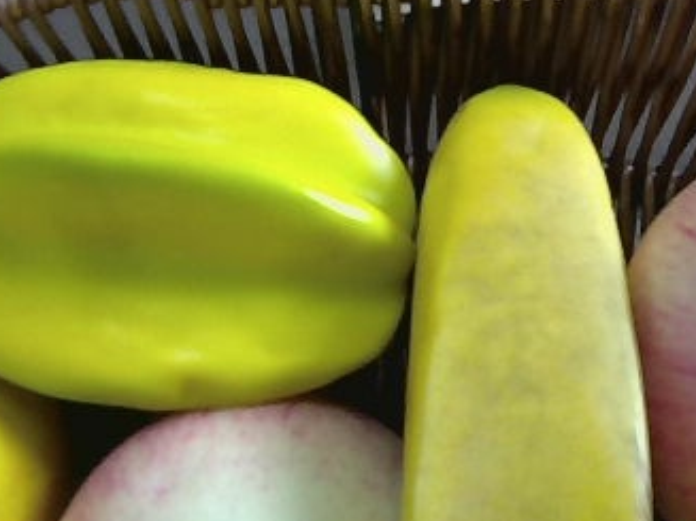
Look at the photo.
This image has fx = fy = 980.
### What's the camera's distance to the surface at (422, 502) in mm?
about 146 millimeters

### What's the camera's distance to the surface at (88, 373) in mm?
about 179 millimeters

### What's the camera's distance to the surface at (382, 152) in mm?
about 192 millimeters

### What's the camera's distance to the surface at (113, 39) in mm?
about 219 millimeters

### What's the camera's distance to the surface at (694, 269) in mm?
about 159 millimeters

### What's the camera's distance to the surface at (622, 377) in mm?
about 153 millimeters

### Let me know the depth of the surface at (164, 192). Answer in mm.
about 175 millimeters

